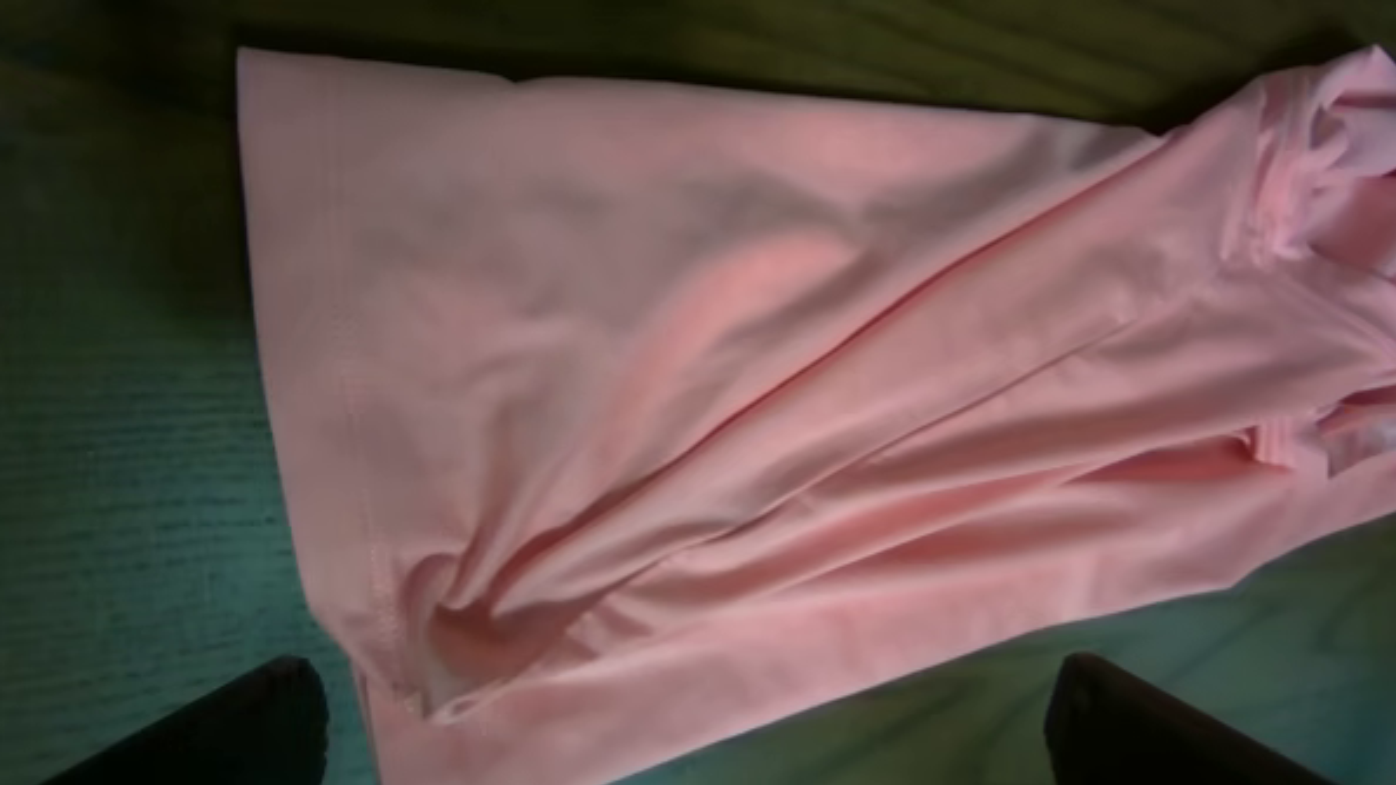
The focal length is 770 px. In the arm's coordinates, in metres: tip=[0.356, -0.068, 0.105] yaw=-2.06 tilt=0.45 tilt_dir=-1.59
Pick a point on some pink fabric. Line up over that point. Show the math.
Pink fabric: at (790, 391)
Going straight down, the gripper lands at: (497, 451)
Error right in the image ≈ 0.085 m
Error up in the image ≈ 0.009 m
Image right, in the arm's axes = (cos(yaw), sin(yaw)) = (cos(-2.06), sin(-2.06)) = (-0.470, -0.883)
Image up, in the arm's axes = (-sin(yaw), cos(yaw)) = (0.883, -0.470)
Move = error right * image right + error up * image up = 0.085 * (-0.470, -0.883) + 0.009 * (0.883, -0.470) = (-0.032, -0.079) m
Target = tip + move = (0.356, -0.068) + (-0.032, -0.079) = (0.324, -0.147) m
Distance to move = sqrt((-0.032)^2 + (-0.079)^2) = 0.085 m
Lined up before moving (within 0.02 m)? 0.085 >= 0.02, so no
